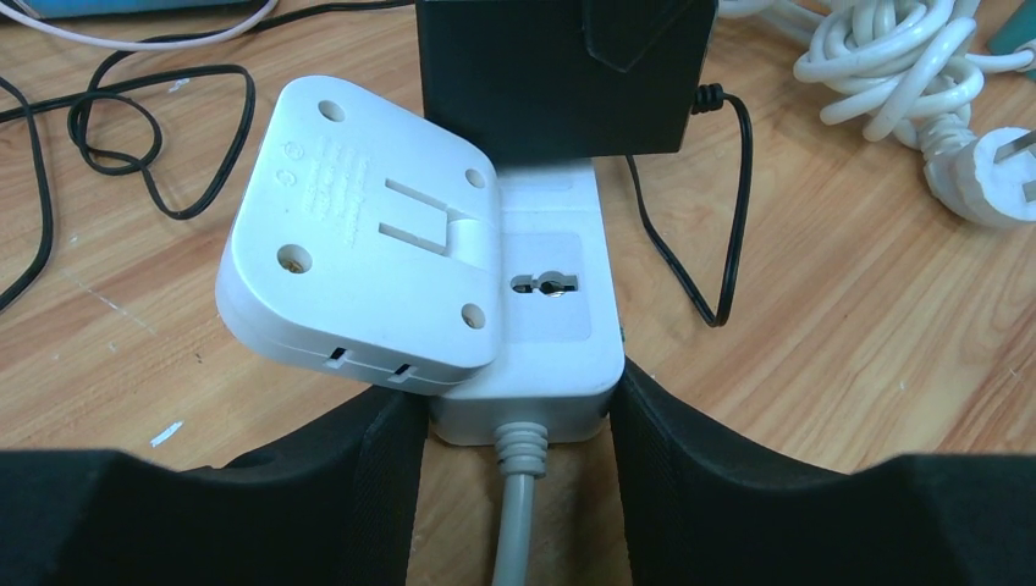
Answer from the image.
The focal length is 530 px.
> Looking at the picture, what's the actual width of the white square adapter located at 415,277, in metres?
0.084 m
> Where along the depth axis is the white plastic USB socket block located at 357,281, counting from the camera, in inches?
3.7 in
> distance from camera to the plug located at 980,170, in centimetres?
17.9 cm
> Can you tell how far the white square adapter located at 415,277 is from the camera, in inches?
4.1 in
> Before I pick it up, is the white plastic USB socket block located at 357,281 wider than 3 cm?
Yes
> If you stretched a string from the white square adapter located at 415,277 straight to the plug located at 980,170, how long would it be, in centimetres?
19.7 cm
